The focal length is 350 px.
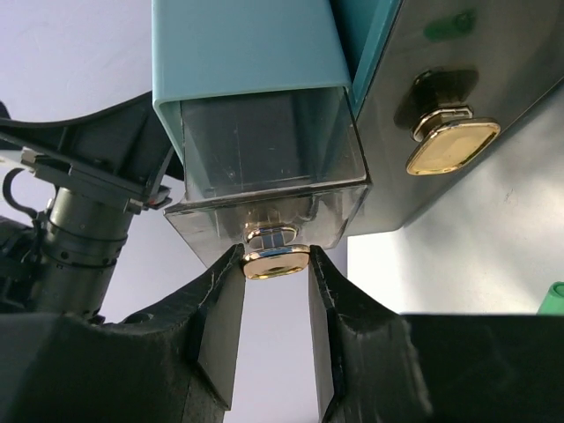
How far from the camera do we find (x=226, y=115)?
0.124 meters

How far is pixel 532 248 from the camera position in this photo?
0.153m

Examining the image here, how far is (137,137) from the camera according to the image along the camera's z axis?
23.0cm

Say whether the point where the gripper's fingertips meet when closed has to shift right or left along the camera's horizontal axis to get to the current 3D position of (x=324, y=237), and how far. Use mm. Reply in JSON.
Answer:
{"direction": "right", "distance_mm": 21}

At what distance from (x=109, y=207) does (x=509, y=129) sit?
257mm

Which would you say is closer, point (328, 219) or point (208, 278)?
point (208, 278)

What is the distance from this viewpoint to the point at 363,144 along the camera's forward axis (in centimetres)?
15.1

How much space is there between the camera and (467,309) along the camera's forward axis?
0.686 feet

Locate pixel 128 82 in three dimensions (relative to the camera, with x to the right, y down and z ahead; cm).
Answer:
(-20.5, -16.2, 43.8)

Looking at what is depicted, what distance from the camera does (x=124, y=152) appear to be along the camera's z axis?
22.9 cm

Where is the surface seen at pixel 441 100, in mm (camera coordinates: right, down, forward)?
(57, -40, 128)

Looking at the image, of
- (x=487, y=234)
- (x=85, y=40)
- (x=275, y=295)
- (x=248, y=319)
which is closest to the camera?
(x=248, y=319)

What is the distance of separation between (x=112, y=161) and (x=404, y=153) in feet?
0.605

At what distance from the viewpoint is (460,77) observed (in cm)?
11.6

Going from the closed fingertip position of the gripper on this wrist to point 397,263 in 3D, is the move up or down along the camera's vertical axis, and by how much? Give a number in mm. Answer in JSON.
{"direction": "down", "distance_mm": 30}

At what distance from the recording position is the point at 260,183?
0.116 metres

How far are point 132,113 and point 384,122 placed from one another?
0.555ft

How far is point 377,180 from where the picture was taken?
189 mm

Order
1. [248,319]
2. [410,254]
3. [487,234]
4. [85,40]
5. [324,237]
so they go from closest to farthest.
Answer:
1. [248,319]
2. [324,237]
3. [487,234]
4. [410,254]
5. [85,40]

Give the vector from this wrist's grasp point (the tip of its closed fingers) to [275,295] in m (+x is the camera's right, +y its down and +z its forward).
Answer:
(-0.017, 0.122, 0.416)

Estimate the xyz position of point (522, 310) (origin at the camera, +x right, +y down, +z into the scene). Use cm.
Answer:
(11.1, 4.8, 16.3)

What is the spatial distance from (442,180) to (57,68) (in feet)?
1.530

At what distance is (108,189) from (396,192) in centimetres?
19.0

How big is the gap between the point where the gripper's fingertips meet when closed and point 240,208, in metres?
0.039

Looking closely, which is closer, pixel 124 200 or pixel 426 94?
pixel 426 94

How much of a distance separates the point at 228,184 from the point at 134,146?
146mm

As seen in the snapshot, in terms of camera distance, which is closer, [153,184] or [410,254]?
[153,184]
